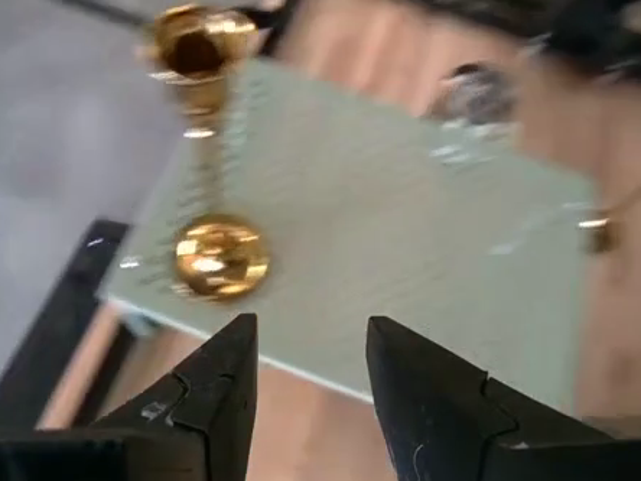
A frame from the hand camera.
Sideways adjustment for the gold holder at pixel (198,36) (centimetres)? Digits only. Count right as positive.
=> -3.4
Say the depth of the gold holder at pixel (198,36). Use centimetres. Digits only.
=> 14.8
